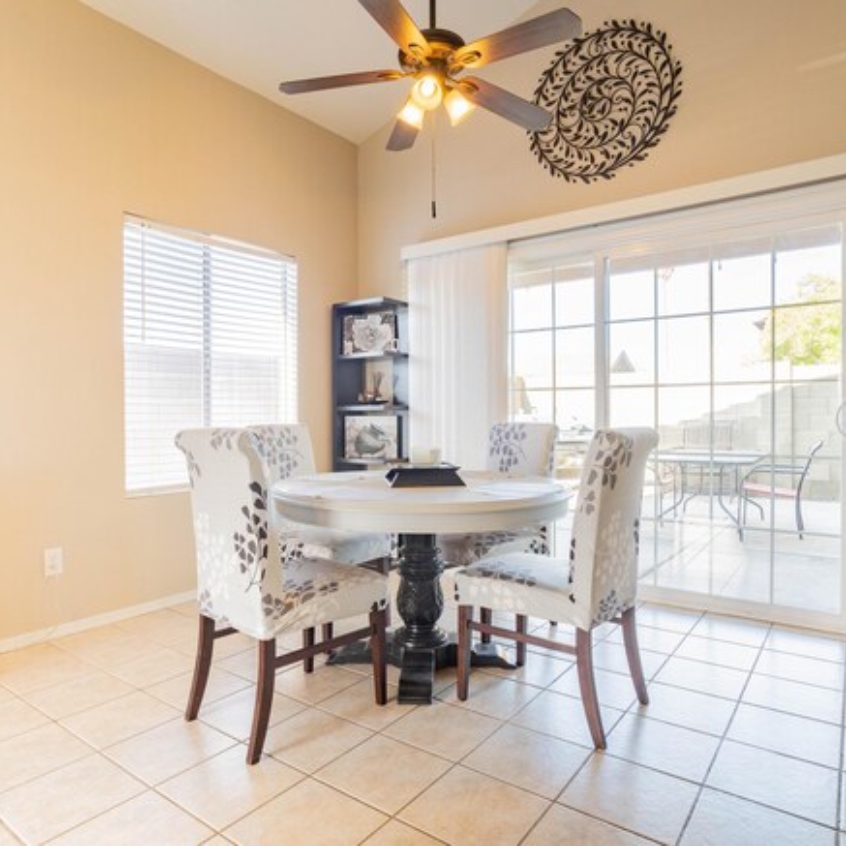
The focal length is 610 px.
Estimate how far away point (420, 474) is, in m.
2.252
